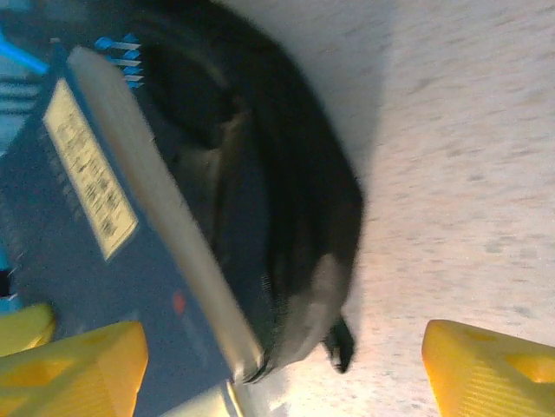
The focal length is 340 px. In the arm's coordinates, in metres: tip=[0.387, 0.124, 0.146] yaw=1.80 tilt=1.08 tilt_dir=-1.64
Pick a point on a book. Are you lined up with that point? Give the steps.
Book: at (87, 234)
Where the gripper would land if lowered vertically: (533, 257)
Gap right in the picture ≈ -0.118 m
Gap up in the picture ≈ 0.008 m
Picture right, in the arm's axes = (cos(yaw), sin(yaw)) = (cos(1.80), sin(1.80)) = (-0.227, 0.974)
Picture up, in the arm's axes = (-sin(yaw), cos(yaw)) = (-0.974, -0.227)
Move = gap right · picture right + gap up · picture up = -0.118 · (-0.227, 0.974) + 0.008 · (-0.974, -0.227) = (0.019, -0.117) m
New position = tip + move = (0.387, 0.124) + (0.019, -0.117) = (0.406, 0.007) m
Distance to move = √(0.019² + (-0.117)²) = 0.119 m
Lined up (within 0.02 m)? 0.119 ≥ 0.02, so no
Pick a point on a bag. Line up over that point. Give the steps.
Bag: at (286, 200)
Where the gripper would land if lowered vertically: (533, 257)
Gap right in the picture ≈ -0.111 m
Gap up in the picture ≈ 0.017 m
Picture right, in the arm's axes = (cos(yaw), sin(yaw)) = (cos(1.80), sin(1.80)) = (-0.227, 0.974)
Picture up, in the arm's axes = (-sin(yaw), cos(yaw)) = (-0.974, -0.227)
Move = gap right · picture right + gap up · picture up = -0.111 · (-0.227, 0.974) + 0.017 · (-0.974, -0.227) = (0.009, -0.112) m
New position = tip + move = (0.387, 0.124) + (0.009, -0.112) = (0.396, 0.012) m
Distance to move = √(0.009² + (-0.112)²) = 0.112 m
Lined up to begin with (within 0.02 m)? 0.112 ≥ 0.02, so no
